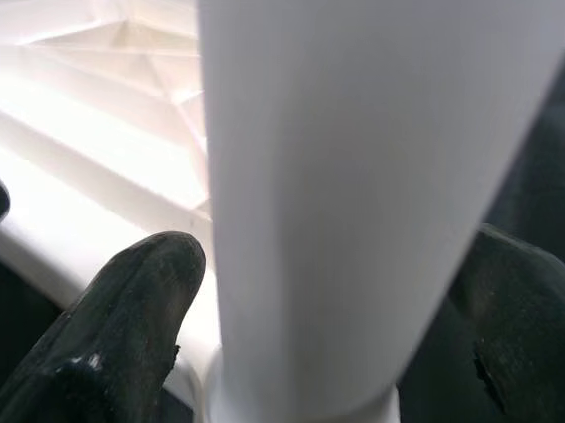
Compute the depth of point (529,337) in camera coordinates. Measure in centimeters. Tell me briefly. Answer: The camera sees point (529,337) at a depth of 6.6 cm.
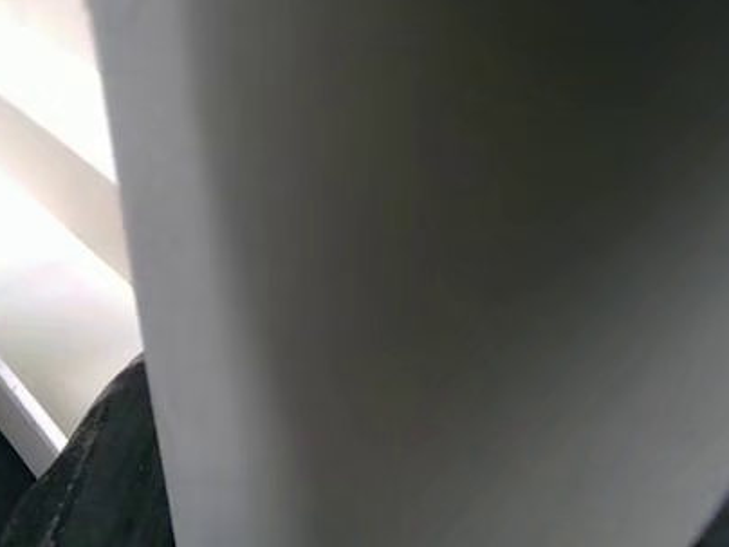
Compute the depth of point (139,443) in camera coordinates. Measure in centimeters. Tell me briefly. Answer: The camera sees point (139,443) at a depth of 6.4 cm.
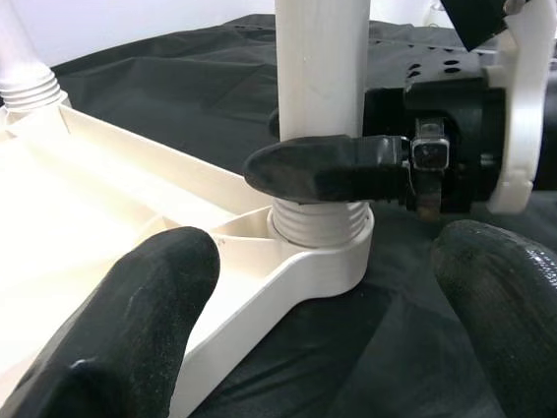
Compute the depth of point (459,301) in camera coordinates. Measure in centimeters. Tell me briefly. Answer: The camera sees point (459,301) at a depth of 8.7 cm.
